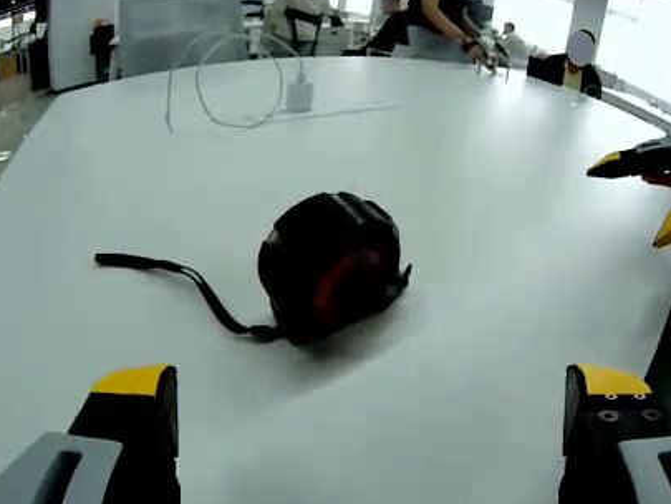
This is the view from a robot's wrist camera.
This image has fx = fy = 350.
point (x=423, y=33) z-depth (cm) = 131.6
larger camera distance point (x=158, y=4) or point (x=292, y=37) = point (x=292, y=37)
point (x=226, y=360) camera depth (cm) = 21.2
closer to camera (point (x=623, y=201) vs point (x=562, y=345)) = point (x=562, y=345)
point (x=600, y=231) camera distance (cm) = 35.1
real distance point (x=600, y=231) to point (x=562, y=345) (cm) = 22.9
